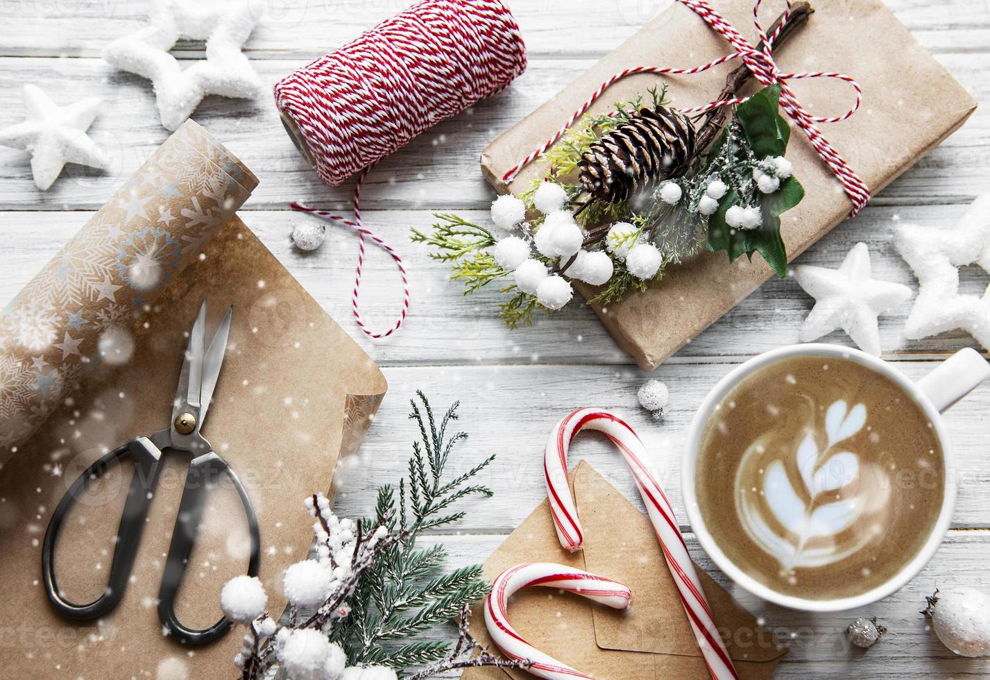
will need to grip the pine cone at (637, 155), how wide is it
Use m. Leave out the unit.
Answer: 0.026
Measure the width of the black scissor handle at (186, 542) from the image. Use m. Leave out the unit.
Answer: 0.033
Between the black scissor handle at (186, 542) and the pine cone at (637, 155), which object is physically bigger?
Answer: black scissor handle
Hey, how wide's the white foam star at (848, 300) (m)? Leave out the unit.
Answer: 0.042
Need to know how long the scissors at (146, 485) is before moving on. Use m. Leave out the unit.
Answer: 0.127
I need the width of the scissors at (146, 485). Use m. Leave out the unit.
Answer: 0.067
